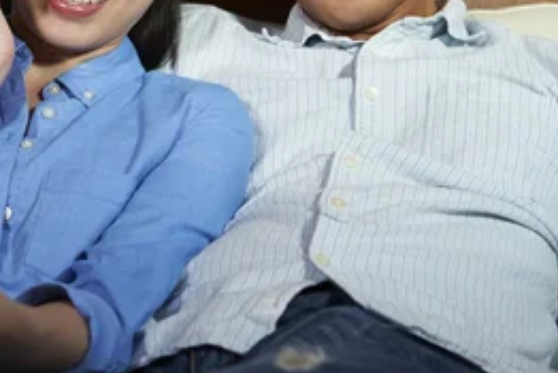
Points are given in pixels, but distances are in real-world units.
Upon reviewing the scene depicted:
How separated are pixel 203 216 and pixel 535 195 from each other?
352 millimetres

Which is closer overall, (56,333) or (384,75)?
(56,333)

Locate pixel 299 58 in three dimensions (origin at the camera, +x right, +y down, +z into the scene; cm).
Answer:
(2, -15, 168)

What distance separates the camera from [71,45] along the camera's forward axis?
155cm

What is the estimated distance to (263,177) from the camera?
1582 millimetres

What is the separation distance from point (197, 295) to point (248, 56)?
1.23 feet

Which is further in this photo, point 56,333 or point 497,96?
point 497,96

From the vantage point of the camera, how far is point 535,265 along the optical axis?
150 centimetres

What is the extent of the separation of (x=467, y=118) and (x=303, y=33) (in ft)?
0.81

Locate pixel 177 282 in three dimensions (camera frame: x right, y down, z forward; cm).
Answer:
(-10, 10, 147)

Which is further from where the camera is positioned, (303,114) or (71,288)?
(303,114)

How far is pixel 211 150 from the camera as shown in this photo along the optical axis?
1.49 meters

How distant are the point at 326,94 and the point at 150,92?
0.65 ft

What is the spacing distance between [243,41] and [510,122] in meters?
0.34

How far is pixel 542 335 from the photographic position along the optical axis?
4.76 feet

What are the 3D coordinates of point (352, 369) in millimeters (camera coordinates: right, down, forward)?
(58, 147, 1184)

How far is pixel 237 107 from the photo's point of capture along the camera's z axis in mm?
1559

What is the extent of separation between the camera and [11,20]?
5.29 feet

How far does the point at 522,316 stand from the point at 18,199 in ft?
1.68

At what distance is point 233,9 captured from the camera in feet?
6.60

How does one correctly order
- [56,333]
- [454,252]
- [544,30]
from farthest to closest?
[544,30] → [454,252] → [56,333]

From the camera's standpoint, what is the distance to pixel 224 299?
1.41 m

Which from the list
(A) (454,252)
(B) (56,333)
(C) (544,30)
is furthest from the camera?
(C) (544,30)
